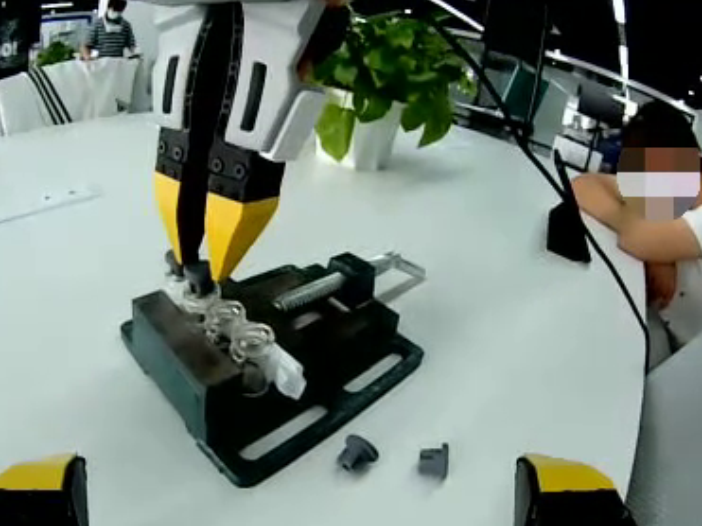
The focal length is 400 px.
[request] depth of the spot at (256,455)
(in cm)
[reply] 17.6 cm.
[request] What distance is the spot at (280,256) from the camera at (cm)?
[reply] 36.0 cm.
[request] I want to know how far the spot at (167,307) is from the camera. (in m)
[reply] 0.195 m.
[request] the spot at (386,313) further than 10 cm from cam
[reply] Yep.
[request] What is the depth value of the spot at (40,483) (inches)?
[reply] 2.6 in.
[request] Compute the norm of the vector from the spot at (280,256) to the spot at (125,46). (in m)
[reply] 3.659 m.
